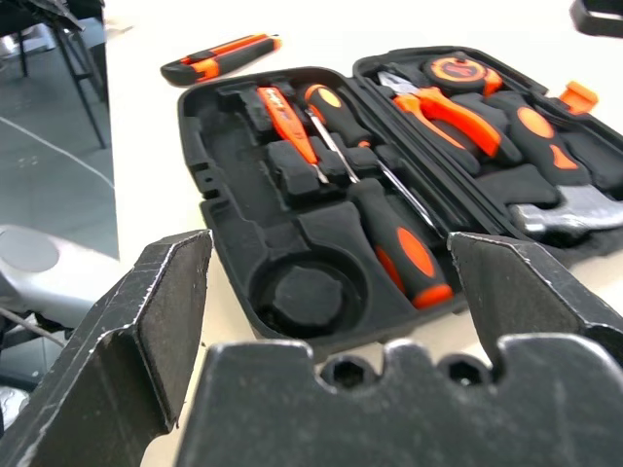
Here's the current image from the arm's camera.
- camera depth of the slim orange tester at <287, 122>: 28.3 cm
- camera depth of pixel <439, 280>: 18.7 cm
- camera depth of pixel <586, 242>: 20.9 cm
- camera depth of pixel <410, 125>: 27.1 cm
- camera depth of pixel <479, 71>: 33.4 cm
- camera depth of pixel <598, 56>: 43.9 cm
